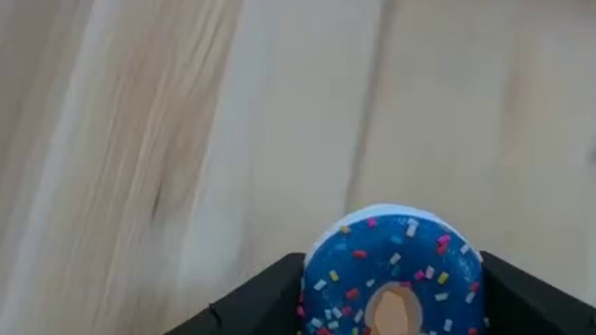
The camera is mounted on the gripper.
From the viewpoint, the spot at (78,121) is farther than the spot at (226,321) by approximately 6.9 centimeters.
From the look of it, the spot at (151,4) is 14.7 centimeters from the camera.
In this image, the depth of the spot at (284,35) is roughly 14.4 centimeters.
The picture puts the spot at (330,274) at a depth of 8.9 centimeters.
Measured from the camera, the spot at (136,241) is 13.1 centimeters away.
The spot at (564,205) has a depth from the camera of 12.9 centimeters.
